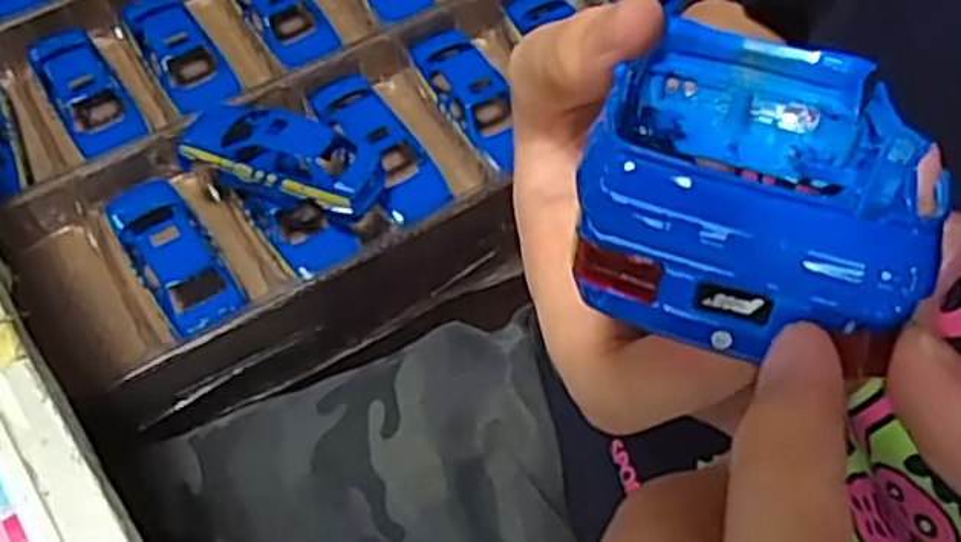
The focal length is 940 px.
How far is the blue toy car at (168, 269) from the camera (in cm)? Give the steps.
Endpoints: (130, 188), (216, 324)
Actual span: about 10.3 cm
Apparent span = sqrt((216 - 130)^2 + (324 - 188)^2) = 161 px
Depth = focal length * actual span / apparent span = 940 * 10.3 / 161 = 60.1 cm
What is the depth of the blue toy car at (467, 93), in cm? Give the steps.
Endpoints: (426, 39), (508, 172)
Actual span: about 11.2 cm
Apparent span = sqrt((508 - 426)^2 + (172 - 39)^2) = 156 px
Depth = focal length * actual span / apparent span = 940 * 11.2 / 156 = 67.5 cm
